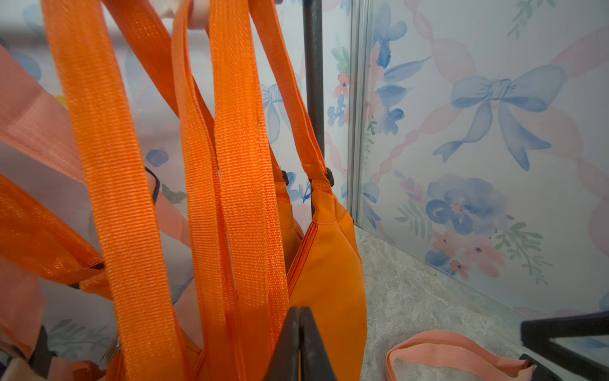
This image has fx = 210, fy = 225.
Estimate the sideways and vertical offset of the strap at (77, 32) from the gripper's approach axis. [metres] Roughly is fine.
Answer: In the end effector's frame, pointing the fingers straight at the strap at (77, 32) calls for a shift of 0.08 m to the left and 0.10 m up.
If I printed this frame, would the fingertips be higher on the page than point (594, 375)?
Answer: Yes.
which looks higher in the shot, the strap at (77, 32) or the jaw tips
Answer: In the shot, the strap at (77, 32) appears higher than the jaw tips.
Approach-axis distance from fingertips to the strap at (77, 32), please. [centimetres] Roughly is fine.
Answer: The approach depth from the fingertips to the strap at (77, 32) is about 4 cm.
